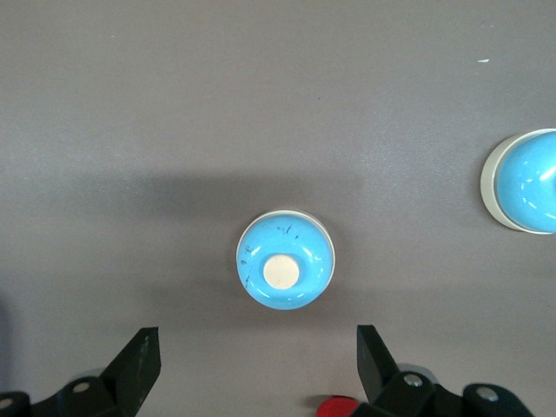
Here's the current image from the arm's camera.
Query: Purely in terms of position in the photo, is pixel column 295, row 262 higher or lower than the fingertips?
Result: higher
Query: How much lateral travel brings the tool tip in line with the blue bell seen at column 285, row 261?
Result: 14 mm right
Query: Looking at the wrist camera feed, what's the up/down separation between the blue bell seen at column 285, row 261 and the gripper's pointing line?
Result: 28 mm up
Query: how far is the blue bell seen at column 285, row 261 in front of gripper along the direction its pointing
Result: 26 mm
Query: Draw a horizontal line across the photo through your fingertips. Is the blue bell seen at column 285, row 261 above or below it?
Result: above
